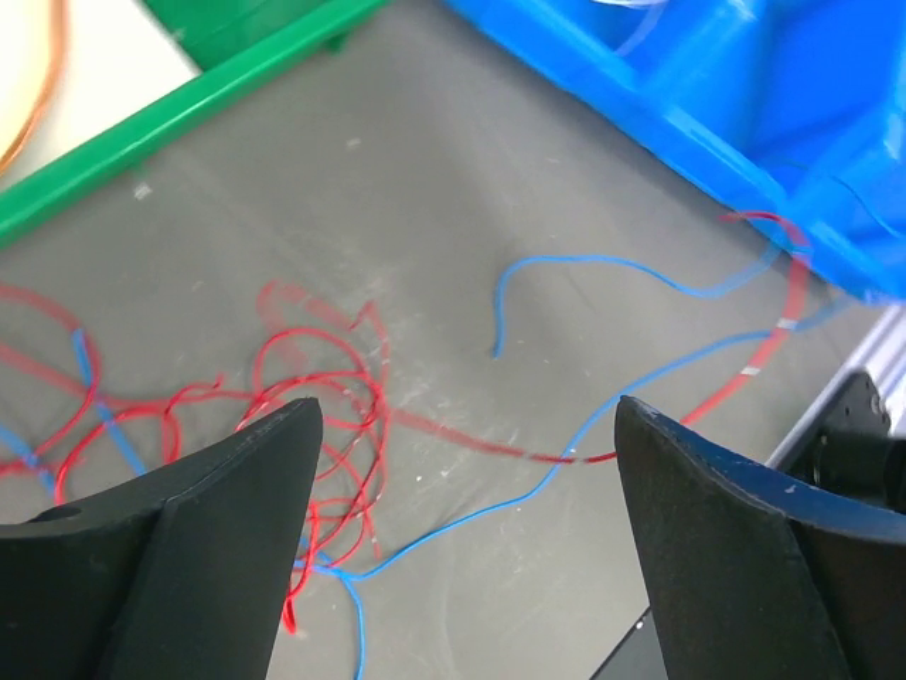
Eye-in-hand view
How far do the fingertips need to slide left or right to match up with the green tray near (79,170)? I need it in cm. 14.5 cm to the left
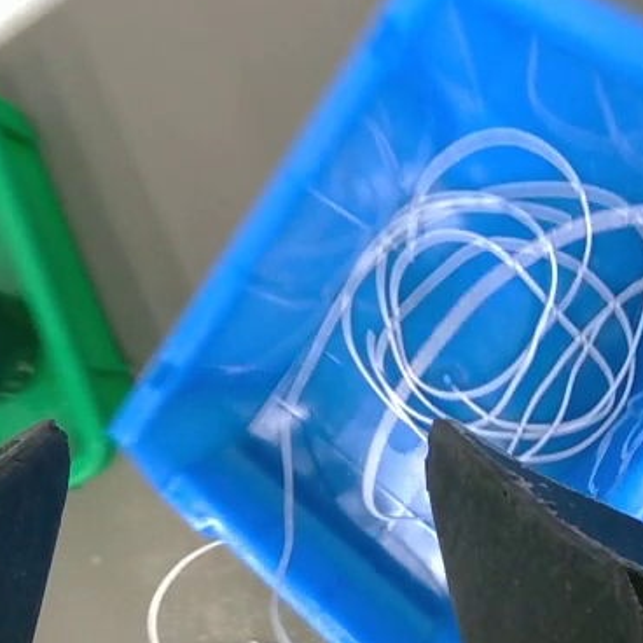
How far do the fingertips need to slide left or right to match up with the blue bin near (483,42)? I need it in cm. 8.3 cm to the right
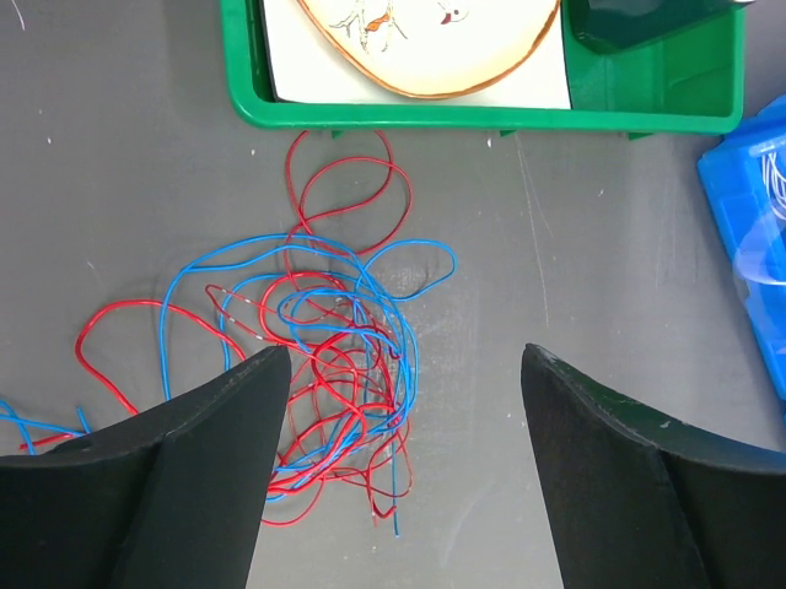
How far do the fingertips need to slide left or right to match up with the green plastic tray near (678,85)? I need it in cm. 22.6 cm to the right
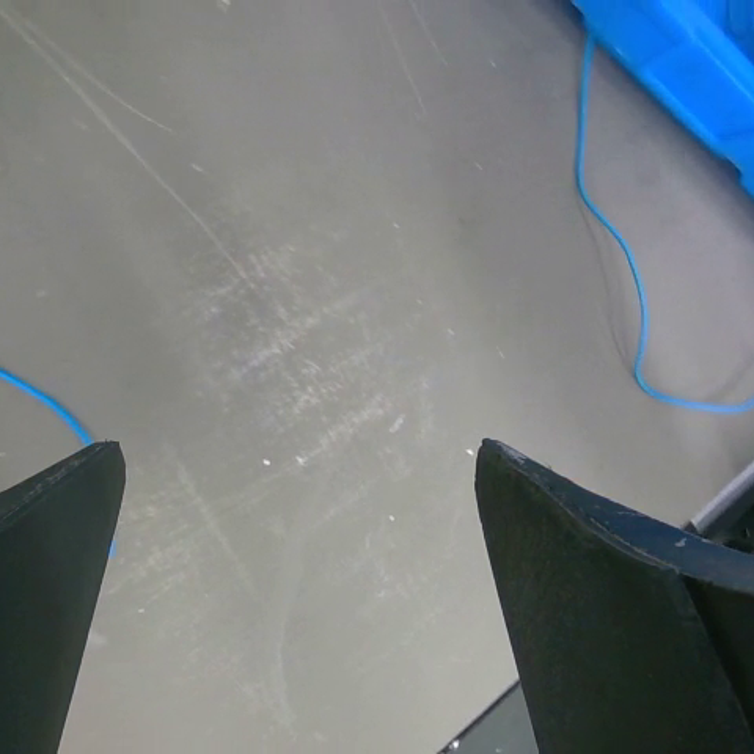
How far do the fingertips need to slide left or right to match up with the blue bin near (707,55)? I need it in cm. 19.5 cm to the right
